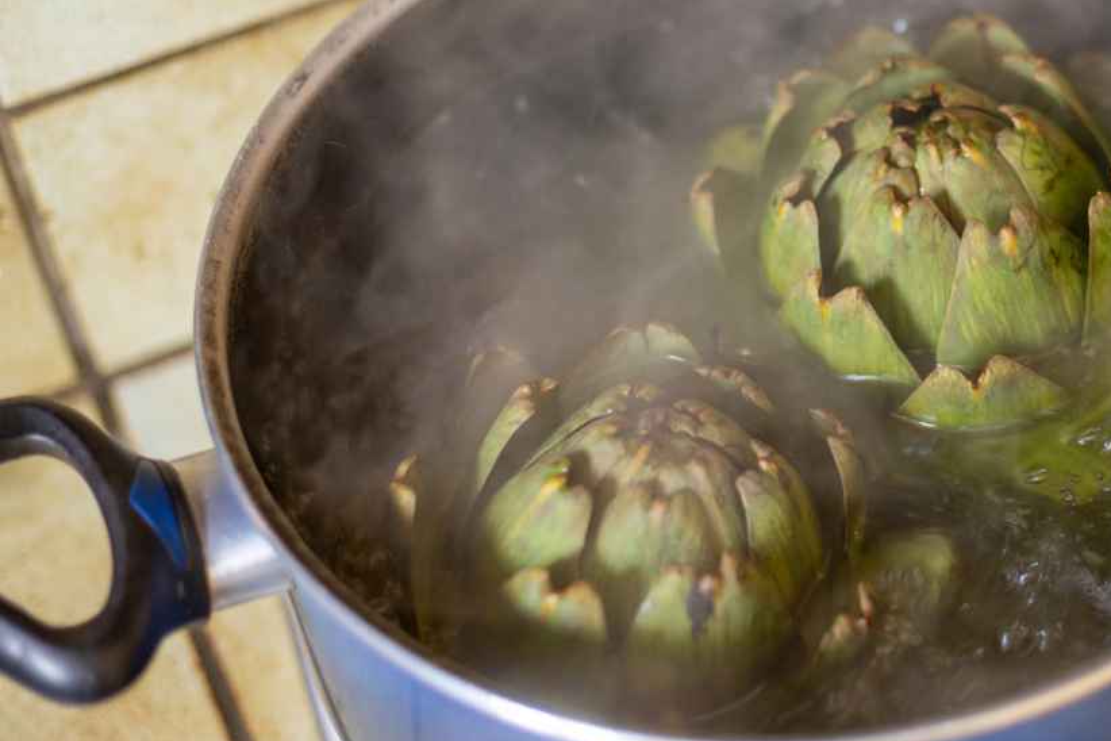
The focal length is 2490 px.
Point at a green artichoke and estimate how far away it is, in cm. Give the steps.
Position in the image: (638, 522)
Edges: (389, 507), (945, 544)
Size in pixels = √((945 − 389)² + (544 − 507)²) = 557 px
Physical size ≈ 11.9 cm
Depth = focal length × physical size / size in pixels = 2490 × 11.9 / 557 = 53.2 cm
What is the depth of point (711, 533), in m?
0.53
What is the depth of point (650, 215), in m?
0.66
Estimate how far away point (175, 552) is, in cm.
49.6
